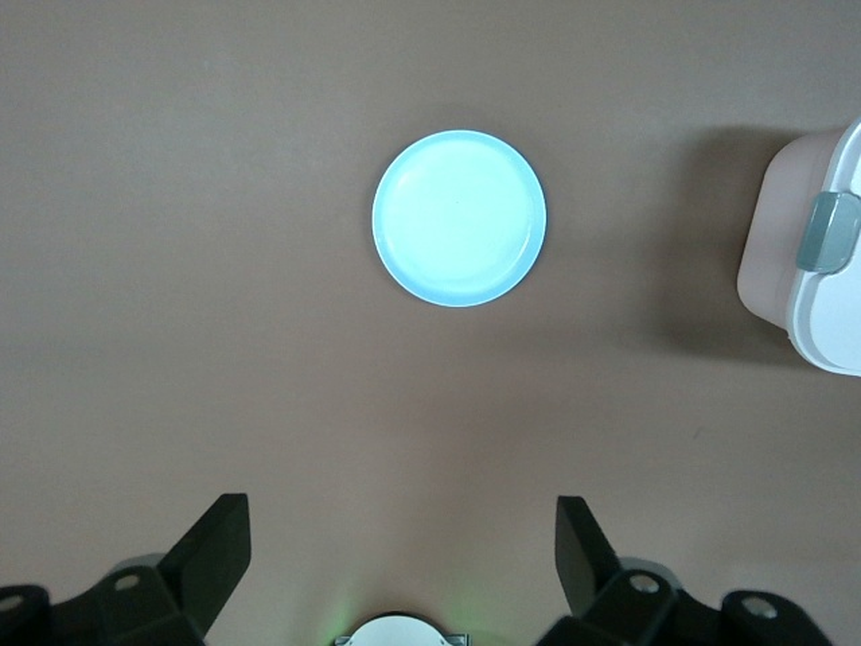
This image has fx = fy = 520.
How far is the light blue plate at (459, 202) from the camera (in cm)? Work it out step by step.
Actual size ≈ 18.4 cm
Edge pixels: (459, 131), (459, 306)
Apparent size = 306 - 131 = 175 px
Depth = focal length · actual size / apparent size = 520 · 18.4 / 175 = 54.7 cm
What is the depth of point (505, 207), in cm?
55.9
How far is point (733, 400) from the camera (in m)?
0.627
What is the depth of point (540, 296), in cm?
59.3
